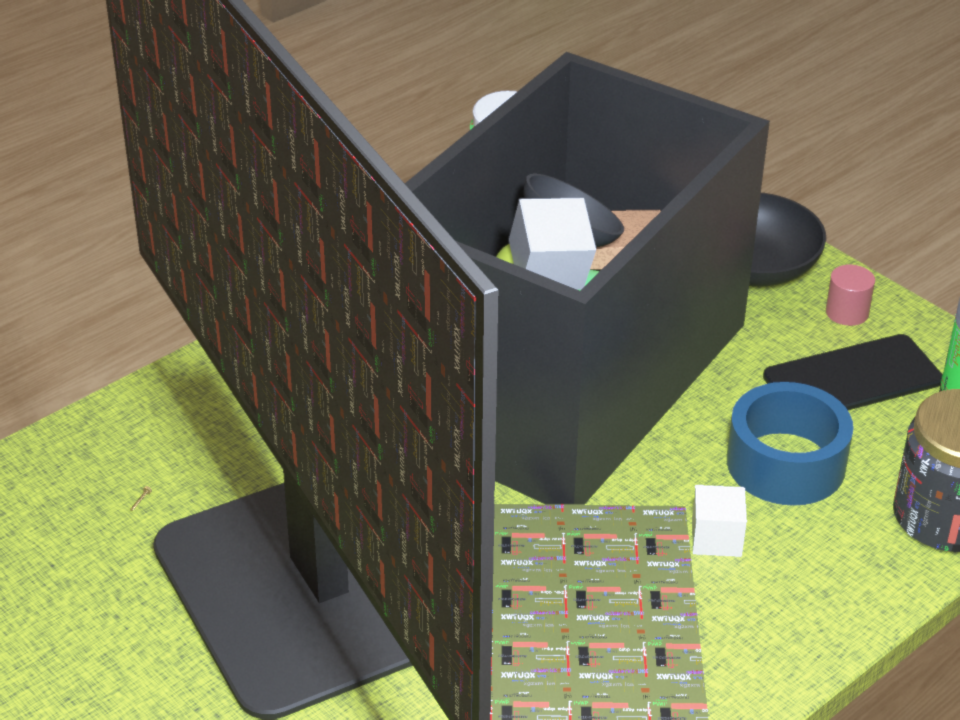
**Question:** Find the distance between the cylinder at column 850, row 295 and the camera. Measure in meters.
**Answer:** About 1.70 m.

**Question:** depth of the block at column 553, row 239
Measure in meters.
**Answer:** About 1.47 m.

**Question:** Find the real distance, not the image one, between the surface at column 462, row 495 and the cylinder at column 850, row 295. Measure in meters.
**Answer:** About 0.74 m.

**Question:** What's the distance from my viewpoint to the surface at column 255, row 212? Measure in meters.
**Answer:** About 1.24 m.

